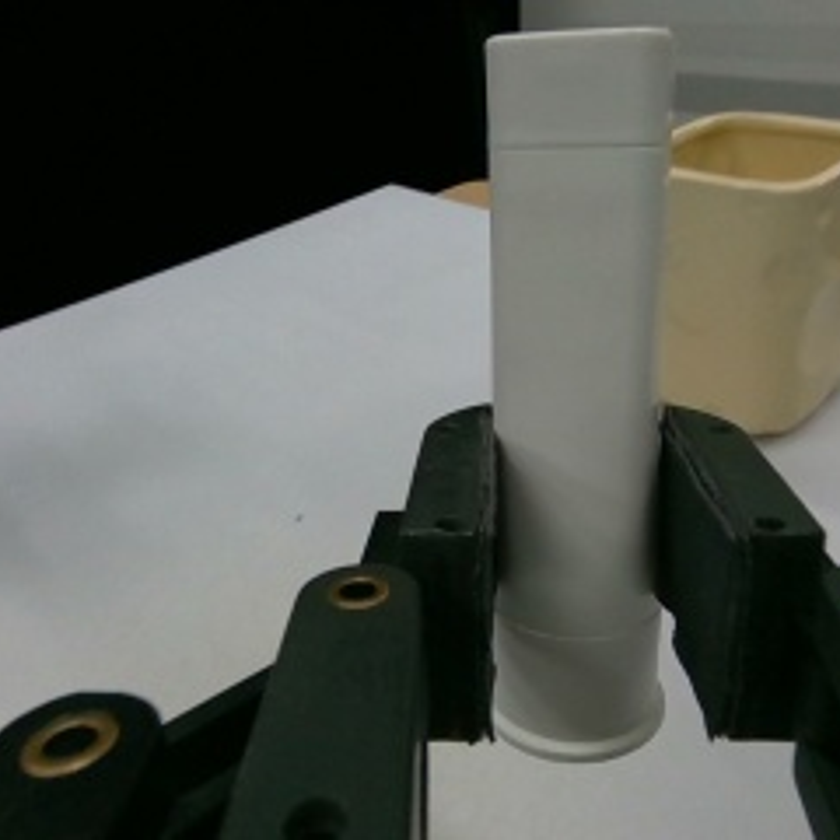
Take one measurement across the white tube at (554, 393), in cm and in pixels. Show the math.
Real size ≈ 1.8 cm
Edge pixels: (495, 393), (656, 393)
Size in the image = 656 - 495 = 161 px
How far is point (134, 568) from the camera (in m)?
0.295
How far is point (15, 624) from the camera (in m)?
0.277
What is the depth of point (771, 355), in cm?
28.4
